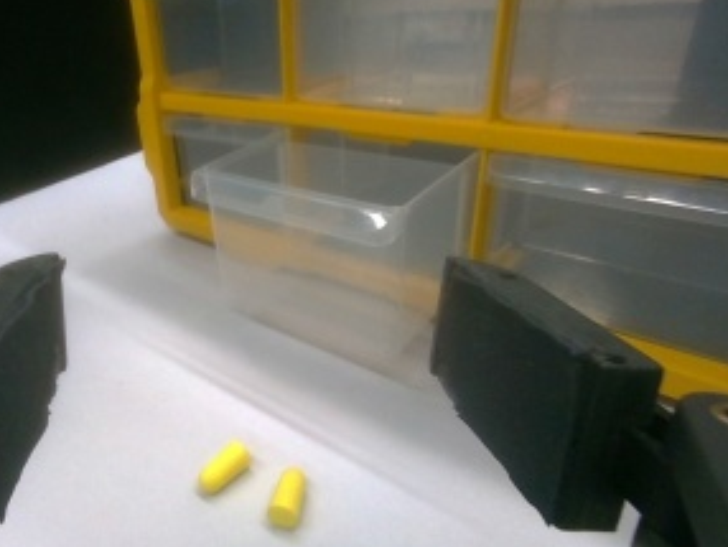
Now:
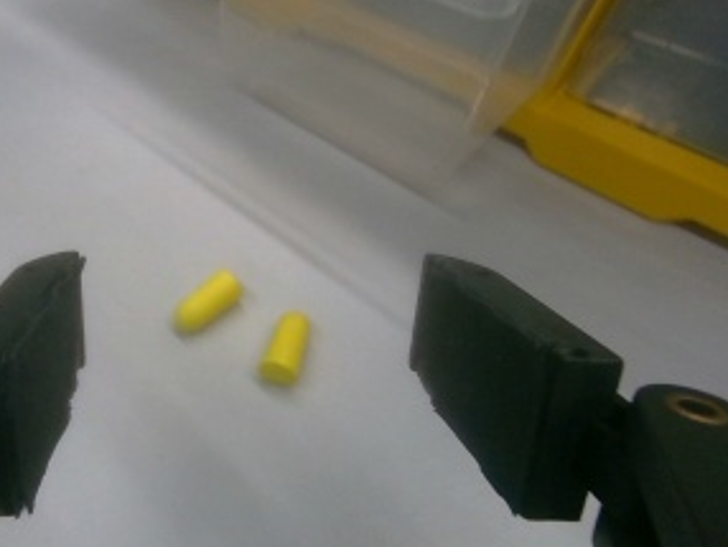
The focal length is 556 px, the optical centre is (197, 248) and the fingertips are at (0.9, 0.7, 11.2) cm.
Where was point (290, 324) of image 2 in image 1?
[288, 476]
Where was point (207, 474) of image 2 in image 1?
out of view
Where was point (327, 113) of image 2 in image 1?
[306, 321]
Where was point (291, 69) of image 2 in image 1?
[275, 293]
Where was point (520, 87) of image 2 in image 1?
[431, 285]
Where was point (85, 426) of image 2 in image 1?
out of view
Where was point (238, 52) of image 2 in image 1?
[235, 284]
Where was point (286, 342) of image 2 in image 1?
[286, 490]
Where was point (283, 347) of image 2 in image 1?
[285, 494]
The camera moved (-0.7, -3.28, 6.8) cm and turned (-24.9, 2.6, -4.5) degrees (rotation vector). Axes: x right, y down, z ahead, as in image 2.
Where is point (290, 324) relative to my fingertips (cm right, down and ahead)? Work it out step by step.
In image 1: (288, 476)
Lens distortion: small
With the camera's turn undone = (288, 476) rotated by (24.9, -2.6, 4.5) degrees = (249, 227)
Disparity in y = 227 - 324 = -97 px
Pixels from centre = 227 - 248 = -21 px
Depth = (focal length * move down - pixels from centre * move ahead) / disparity = (556 * (-3.28) - (-21) * 6.8) / (-97) = (-1823.68 - (-142.8)) / (-97) = -1680.88 / (-97) = 17.3 cm
Right of the camera = (x - centre x) * depth / focal length = (290 - 197) * 17.3 / 556 = 2.9 cm
Down from the camera = (y - centre y) * depth / focal length = (324 - 248) * 17.3 / 556 = 2.4 cm
From the fingertips = (right, down, depth) - fingertips = (2.9, 2.4, 17.3) - (0.9, 0.7, 11.2) = (2.0, 1.7, 6.1) cm
Would closing now pinch that exact spot? no
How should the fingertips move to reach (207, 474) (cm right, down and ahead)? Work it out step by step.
In image 1: out of view, so can't triangulate
Estimated depth ≈ 16.0 cm
Right of the camera = (x - centre x) * depth / focal length = (207 - 197) * 16.0 / 556 = 0.3 cm
Down from the camera = (y - centre y) * depth / focal length = (474 - 248) * 16.0 / 556 = 6.5 cm
From the fingertips = (right, down, depth) - fingertips = (0.3, 6.5, 16.0) - (0.9, 0.7, 11.2) = (-0.6, 5.8, 4.8) cm
Would closing now pinch that exact spot? no
